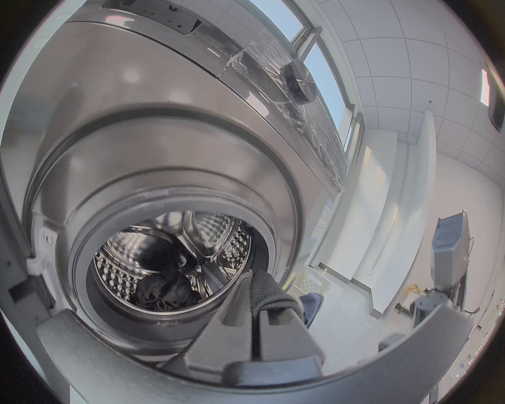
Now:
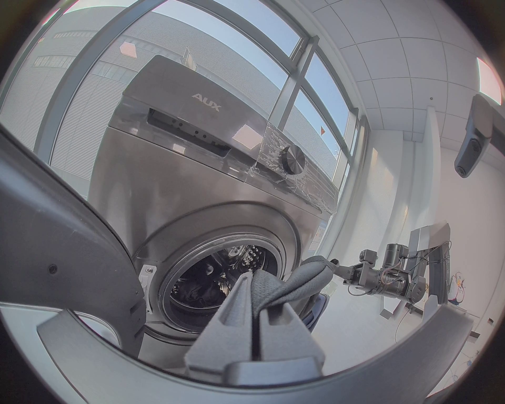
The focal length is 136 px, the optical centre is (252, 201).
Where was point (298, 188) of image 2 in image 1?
[308, 128]
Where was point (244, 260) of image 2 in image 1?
[225, 251]
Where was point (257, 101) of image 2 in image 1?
hidden
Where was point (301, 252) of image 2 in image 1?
[301, 239]
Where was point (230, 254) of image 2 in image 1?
[208, 243]
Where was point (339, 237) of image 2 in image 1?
[328, 233]
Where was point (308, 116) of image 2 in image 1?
hidden
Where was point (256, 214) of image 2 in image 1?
[237, 154]
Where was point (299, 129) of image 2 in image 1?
hidden
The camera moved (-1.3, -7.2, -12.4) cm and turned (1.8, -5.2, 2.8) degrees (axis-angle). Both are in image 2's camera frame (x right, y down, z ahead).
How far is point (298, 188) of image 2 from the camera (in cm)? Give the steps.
Match in image 1: (308, 128)
Lens distortion: too large to triangulate
Depth: about 29.1 cm
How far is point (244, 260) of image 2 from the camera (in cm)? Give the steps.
Match in image 1: (225, 251)
Lens distortion: small
Without the rotation = (225, 251) rotated by (-1.8, 5.2, -2.8) degrees = (240, 256)
Shift in x = 240 - 244 = -4 px, too small to triangulate
Depth: about 64.1 cm
